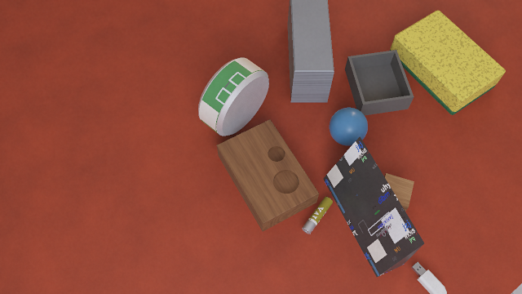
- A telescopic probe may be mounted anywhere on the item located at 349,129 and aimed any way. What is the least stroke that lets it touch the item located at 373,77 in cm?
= 1.1
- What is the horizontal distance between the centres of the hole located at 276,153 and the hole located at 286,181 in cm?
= 3.4
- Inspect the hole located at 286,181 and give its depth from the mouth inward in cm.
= 0.6
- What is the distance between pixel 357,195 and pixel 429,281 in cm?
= 10.8
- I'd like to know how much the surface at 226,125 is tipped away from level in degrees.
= 90
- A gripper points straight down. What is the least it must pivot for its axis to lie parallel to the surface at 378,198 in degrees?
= 22
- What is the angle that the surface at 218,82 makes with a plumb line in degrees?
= 69
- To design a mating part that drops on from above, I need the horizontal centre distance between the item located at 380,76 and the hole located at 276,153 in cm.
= 16.0
